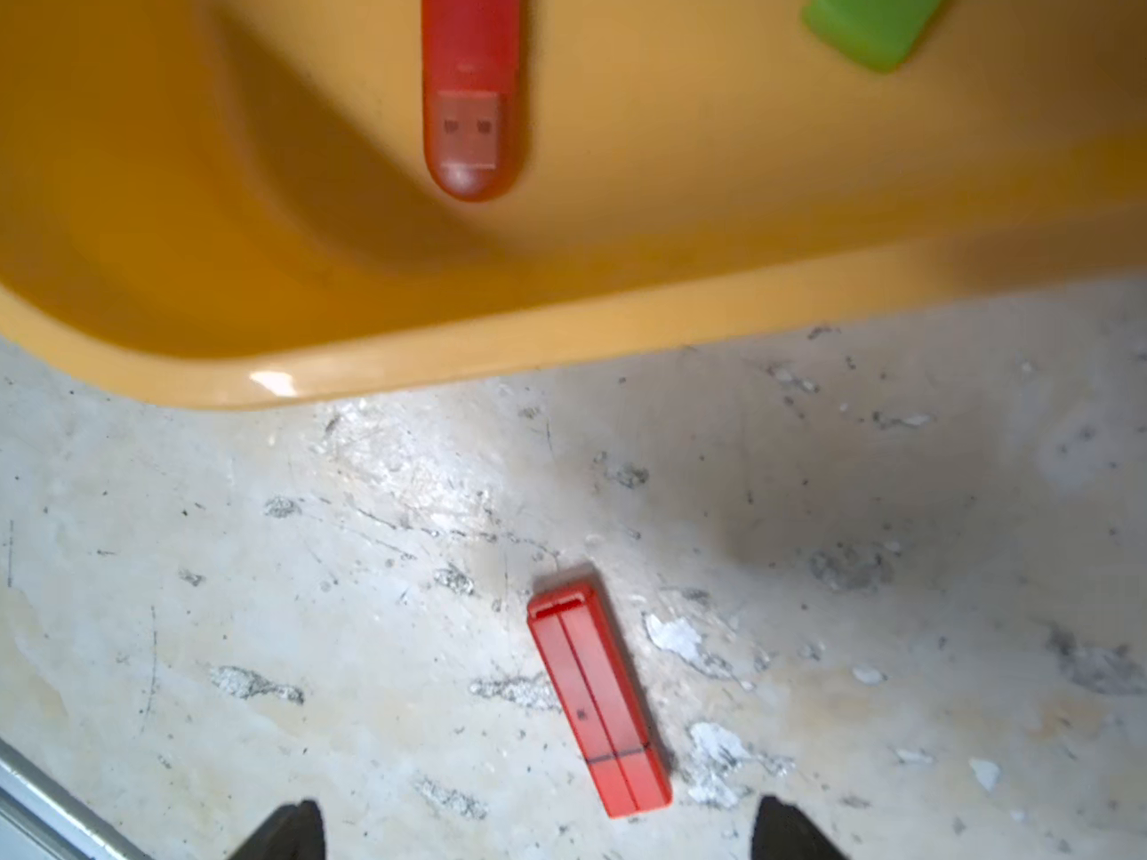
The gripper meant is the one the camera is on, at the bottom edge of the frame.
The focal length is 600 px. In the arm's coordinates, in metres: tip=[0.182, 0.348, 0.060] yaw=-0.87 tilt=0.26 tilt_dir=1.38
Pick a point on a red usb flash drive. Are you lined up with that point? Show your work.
Red usb flash drive: pixel (565, 613)
Where the gripper would land: (566, 687)
Error right in the picture: about -0.001 m
Error up in the picture: about 0.016 m
Picture right, in the arm's axes = (cos(yaw), sin(yaw)) = (cos(-0.87), sin(-0.87)) = (0.645, -0.764)
Picture up, in the arm's axes = (-sin(yaw), cos(yaw)) = (0.764, 0.645)
Move = error right * picture right + error up * picture up = -0.001 * (0.645, -0.764) + 0.016 * (0.764, 0.645) = (0.012, 0.011) m
New position = tip + move = (0.182, 0.348) + (0.012, 0.011) = (0.194, 0.359) m
Length of the move = sqrt(0.012^2 + 0.011^2) = 0.016 m
Lined up (within 0.02 m)? 0.016 < 0.02, so yes
